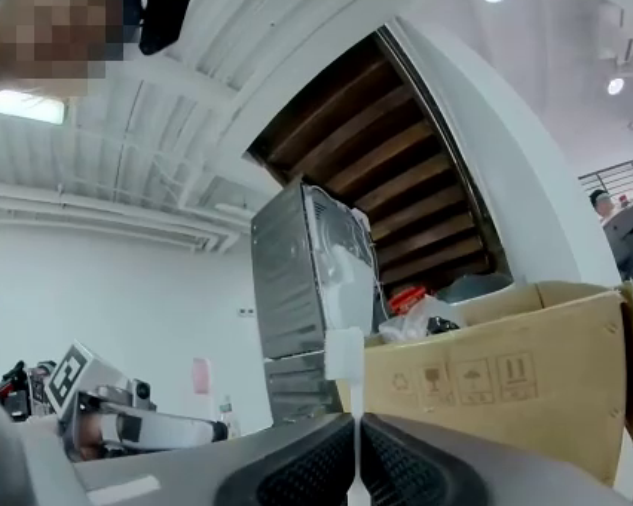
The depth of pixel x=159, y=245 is 2385mm.
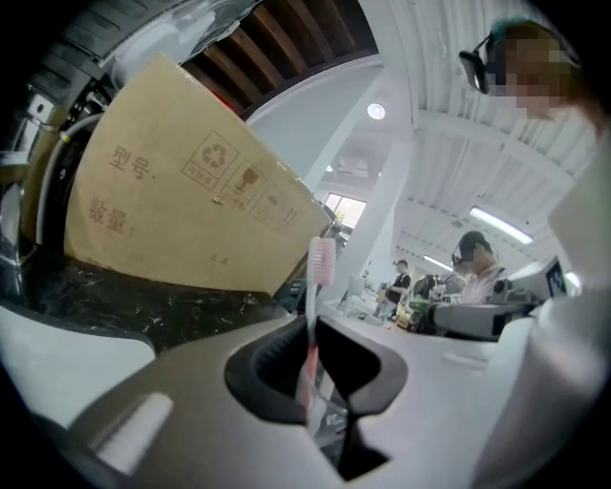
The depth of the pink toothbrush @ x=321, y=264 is 105mm.
